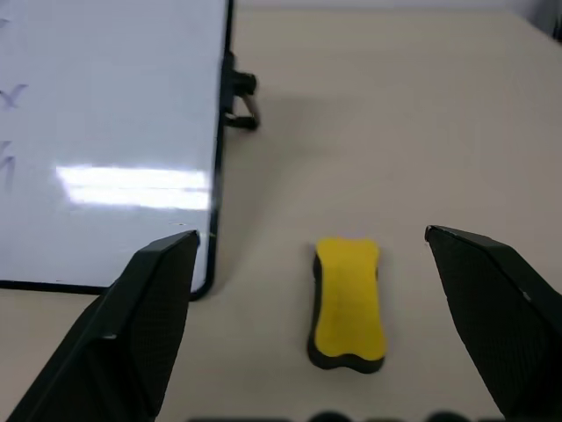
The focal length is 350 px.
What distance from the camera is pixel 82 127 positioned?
212 mm

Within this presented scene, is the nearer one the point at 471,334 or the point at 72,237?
the point at 471,334

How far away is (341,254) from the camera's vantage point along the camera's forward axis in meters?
0.211

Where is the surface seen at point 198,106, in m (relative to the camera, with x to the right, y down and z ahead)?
(-0.047, -0.063, 0.210)

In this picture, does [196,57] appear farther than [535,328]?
Yes

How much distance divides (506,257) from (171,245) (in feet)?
0.244

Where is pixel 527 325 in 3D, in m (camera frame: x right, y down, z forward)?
(0.047, 0.022, 0.064)

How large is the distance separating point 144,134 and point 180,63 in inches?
1.96

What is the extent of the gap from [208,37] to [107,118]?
0.263 ft

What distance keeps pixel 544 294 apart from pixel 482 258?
0.043ft

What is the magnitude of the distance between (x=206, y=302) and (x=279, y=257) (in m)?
0.055

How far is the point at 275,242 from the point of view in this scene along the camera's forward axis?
0.234 meters

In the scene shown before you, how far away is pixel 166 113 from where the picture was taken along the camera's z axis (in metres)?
0.211

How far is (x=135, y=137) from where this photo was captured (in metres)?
0.210

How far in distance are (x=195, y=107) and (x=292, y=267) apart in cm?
11.6

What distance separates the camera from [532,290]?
0.065 m

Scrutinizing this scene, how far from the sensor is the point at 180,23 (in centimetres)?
21.7

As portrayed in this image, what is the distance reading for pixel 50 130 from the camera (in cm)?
21.2

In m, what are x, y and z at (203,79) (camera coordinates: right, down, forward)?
(-0.045, -0.080, 0.212)

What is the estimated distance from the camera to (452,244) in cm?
9.0
